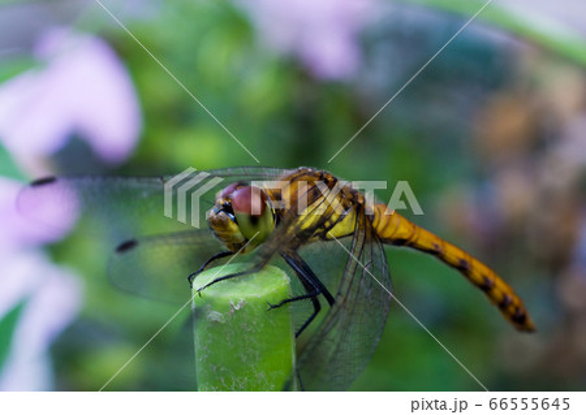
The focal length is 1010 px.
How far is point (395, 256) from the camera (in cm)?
15.8
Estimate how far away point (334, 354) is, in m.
0.10
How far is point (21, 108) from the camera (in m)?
0.14
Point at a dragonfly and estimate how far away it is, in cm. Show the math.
Pixel: (265, 237)
Endpoints: (26, 190), (530, 319)
Size in the image = sqrt((530 - 26)^2 + (319 - 190)^2) = 520 px
Actual size: about 5.8 cm
Distance = focal length * actual size / size in the image = 1010 * 5.8 / 520 = 11.3 cm
